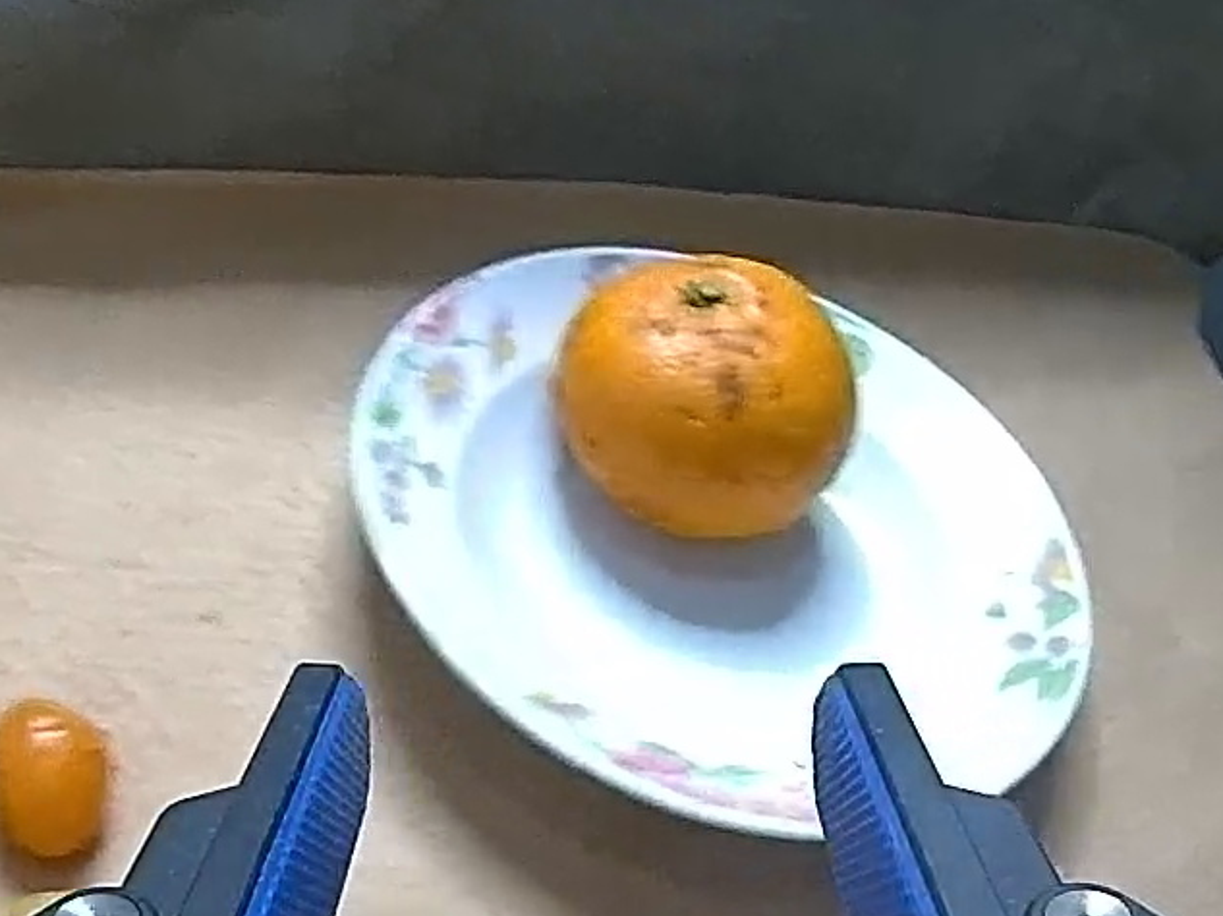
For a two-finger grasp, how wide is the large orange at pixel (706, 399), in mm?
69 millimeters
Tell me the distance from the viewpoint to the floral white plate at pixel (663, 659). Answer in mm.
262 millimeters
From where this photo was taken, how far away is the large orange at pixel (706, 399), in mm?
257 millimeters
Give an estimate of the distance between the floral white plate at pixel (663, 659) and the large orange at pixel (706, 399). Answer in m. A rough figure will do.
0.06 meters
